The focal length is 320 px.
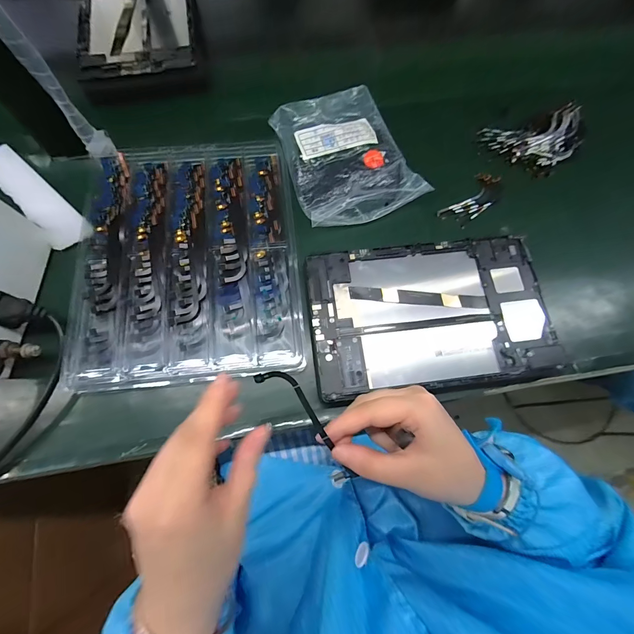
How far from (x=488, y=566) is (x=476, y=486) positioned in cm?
8.1

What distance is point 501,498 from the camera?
0.719 feet

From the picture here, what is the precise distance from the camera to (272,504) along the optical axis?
0.371 meters

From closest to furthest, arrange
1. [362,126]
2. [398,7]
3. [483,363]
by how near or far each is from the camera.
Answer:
[483,363] → [362,126] → [398,7]

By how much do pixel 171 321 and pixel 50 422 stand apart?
0.154 meters

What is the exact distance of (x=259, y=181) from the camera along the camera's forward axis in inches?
14.79

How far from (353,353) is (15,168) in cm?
44.0

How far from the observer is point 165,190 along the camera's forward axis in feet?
1.185

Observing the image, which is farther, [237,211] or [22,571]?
[22,571]

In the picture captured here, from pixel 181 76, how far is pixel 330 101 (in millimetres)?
221

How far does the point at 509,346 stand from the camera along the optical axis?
309mm

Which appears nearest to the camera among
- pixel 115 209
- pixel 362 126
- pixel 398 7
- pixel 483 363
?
pixel 483 363

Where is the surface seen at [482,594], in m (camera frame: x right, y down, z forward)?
(0.117, 0.196, 0.221)

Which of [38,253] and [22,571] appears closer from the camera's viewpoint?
[38,253]

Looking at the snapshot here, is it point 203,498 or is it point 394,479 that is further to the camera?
point 394,479

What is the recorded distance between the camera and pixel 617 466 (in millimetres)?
974

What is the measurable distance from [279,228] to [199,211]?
9.0 centimetres

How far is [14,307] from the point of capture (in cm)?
29.4

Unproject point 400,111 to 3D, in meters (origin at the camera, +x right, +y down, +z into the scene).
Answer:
(0.135, -0.331, 0.514)

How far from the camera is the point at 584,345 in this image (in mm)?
344

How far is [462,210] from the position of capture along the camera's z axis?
381 mm

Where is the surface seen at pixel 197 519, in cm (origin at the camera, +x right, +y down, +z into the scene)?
(-6.2, 10.6, 16.6)

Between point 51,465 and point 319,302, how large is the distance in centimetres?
28.9
